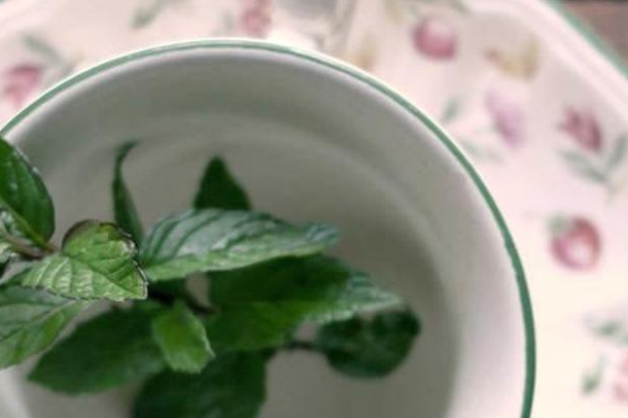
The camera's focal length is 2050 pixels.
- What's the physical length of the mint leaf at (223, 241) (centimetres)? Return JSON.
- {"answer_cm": 3}
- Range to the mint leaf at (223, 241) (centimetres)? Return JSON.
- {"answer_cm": 28}
